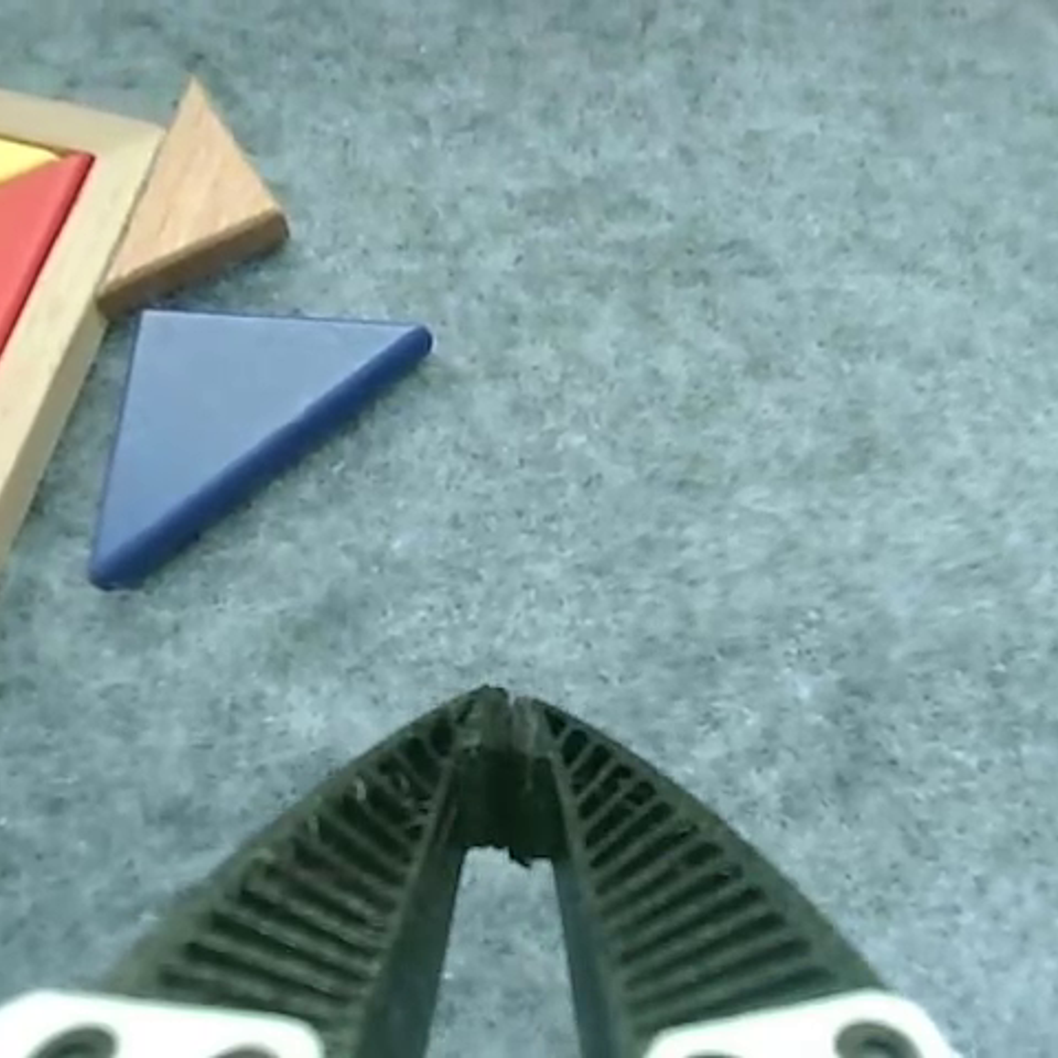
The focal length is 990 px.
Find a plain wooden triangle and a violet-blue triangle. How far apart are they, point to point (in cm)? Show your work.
Plain wooden triangle: at (195, 210), depth ≈ 17.0 cm
Violet-blue triangle: at (223, 422), depth ≈ 15.7 cm
Gap in the image plane ≈ 3.9 cm
Depth gap = 17.0 - 15.7 = 1.3 cm
Distance = sqrt(gap in the image plane^2 + depth gap^2) = sqrt(3.9^2 + 1.3^2) = 4.1 cm
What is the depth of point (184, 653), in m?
0.154
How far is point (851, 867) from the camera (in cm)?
14.8
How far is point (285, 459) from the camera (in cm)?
16.0
